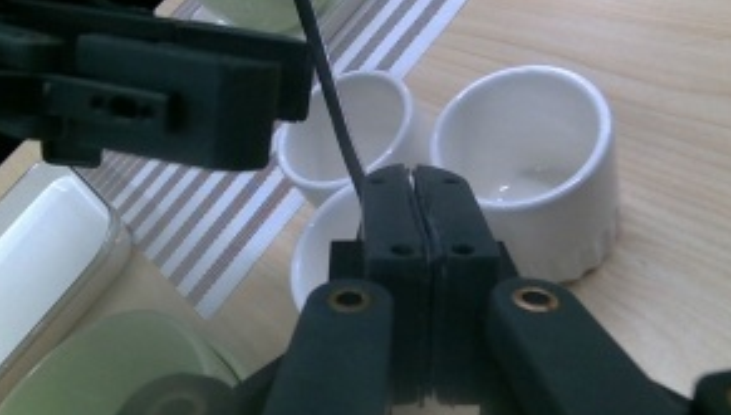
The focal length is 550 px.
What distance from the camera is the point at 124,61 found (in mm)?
108

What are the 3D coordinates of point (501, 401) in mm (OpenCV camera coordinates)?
(18, 26, 75)

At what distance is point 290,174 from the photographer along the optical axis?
226 millimetres

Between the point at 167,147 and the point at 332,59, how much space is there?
27.1 cm

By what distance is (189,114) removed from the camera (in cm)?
11.0

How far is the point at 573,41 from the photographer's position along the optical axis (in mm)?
288

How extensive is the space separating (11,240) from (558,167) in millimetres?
402

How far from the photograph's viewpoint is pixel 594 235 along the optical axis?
0.201 metres

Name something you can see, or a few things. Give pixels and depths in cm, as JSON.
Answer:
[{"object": "white cups", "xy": [523, 172], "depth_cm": 23.4}]

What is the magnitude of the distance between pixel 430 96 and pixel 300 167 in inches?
4.29

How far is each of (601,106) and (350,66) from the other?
8.15 inches

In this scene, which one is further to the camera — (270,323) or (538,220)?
(270,323)

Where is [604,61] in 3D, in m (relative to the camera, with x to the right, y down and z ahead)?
(0.121, -0.074, 0.273)

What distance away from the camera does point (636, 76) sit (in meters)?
0.261

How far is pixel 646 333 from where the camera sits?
0.203 meters

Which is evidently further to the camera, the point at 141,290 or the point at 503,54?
the point at 141,290

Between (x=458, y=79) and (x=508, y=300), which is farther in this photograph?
(x=458, y=79)

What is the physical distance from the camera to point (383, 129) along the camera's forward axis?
0.258 m
